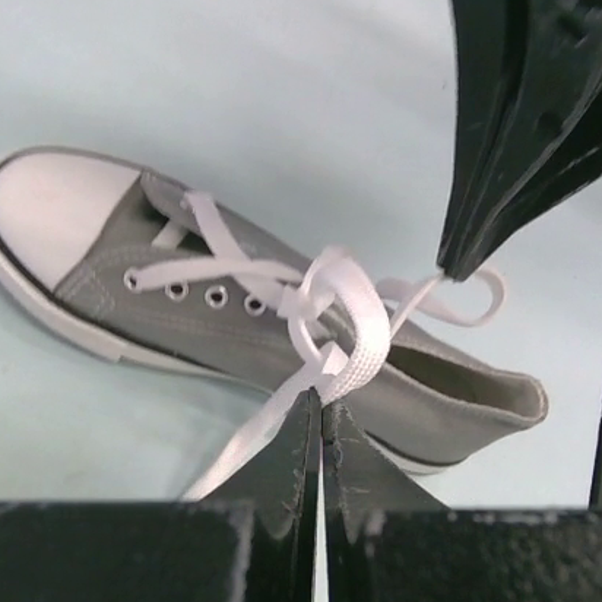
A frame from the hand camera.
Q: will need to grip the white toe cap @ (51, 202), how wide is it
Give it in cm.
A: Around 4.9 cm across.
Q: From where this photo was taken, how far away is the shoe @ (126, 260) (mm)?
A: The camera is 226 mm from the shoe @ (126, 260).
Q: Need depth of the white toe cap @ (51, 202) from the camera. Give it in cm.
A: Depth: 23.0 cm.
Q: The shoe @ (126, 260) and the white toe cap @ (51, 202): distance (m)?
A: The distance is about 0.040 m.
